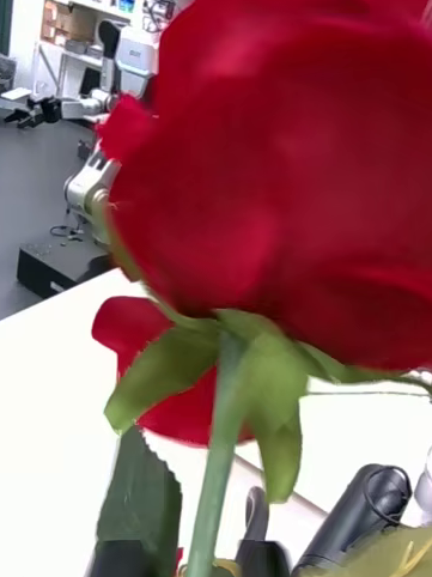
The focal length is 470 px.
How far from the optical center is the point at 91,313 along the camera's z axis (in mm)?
804

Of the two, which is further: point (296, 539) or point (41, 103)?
point (41, 103)

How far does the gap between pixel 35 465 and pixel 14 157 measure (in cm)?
432.2

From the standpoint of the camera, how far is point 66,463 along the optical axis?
503 mm

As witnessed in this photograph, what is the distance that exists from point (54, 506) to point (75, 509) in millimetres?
22

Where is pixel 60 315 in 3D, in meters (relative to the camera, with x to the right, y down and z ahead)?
(-0.259, 0.045, 0.770)

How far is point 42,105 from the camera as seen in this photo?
192.4cm

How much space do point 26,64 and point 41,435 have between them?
23.041ft

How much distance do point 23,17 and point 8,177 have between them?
369.5 cm

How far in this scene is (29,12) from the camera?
20.127 ft

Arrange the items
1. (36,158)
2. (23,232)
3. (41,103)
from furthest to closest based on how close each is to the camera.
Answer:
1. (36,158)
2. (23,232)
3. (41,103)

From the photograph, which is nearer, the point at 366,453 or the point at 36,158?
the point at 366,453

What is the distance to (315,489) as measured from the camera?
55.6cm

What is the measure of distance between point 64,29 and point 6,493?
6957mm

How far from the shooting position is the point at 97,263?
7.683ft

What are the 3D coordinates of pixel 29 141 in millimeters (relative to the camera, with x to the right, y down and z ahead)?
(-1930, -1514, 4856)

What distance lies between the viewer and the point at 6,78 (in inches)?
250.23

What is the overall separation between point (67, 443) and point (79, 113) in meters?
1.890

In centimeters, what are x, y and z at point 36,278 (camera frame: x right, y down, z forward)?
(-86.2, -4.8, 222.4)

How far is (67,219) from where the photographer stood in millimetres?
3284

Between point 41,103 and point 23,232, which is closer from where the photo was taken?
point 41,103

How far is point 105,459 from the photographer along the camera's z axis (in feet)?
1.729

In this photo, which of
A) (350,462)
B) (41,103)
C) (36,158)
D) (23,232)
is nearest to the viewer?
(350,462)
